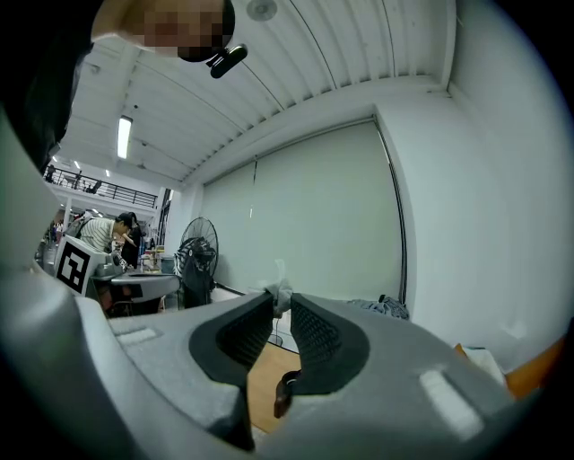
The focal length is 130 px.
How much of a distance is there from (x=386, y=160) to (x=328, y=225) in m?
0.877

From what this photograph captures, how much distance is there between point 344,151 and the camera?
130.4cm

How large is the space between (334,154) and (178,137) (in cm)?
251.7

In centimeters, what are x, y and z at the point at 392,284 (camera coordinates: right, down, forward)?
(92.1, 50.4, 94.5)

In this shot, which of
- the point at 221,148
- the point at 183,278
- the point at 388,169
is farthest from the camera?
the point at 221,148

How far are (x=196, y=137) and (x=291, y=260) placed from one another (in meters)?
2.467

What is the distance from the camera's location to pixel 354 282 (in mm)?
1112

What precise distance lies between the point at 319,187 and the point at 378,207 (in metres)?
0.626

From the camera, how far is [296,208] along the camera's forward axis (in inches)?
59.52

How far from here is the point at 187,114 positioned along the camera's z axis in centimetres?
133.3

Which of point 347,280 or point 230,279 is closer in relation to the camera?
point 347,280

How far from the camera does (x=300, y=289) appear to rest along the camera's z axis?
136.2cm

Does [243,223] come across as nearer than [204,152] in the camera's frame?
Yes

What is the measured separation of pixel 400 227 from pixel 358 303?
75.3 centimetres

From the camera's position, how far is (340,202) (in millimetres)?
1276

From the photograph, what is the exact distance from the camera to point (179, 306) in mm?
1563

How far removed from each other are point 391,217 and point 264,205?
1.443 m

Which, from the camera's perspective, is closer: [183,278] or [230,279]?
[183,278]

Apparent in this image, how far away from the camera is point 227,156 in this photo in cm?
207.1

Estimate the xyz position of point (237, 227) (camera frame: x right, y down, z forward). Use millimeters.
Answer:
(-737, 24, 1986)

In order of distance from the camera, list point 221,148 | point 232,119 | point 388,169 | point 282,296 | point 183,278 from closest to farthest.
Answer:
point 282,296
point 388,169
point 183,278
point 232,119
point 221,148

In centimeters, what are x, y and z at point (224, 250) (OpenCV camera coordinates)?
(-99.6, 39.1, 207.9)

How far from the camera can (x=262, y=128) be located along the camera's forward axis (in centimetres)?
167.3
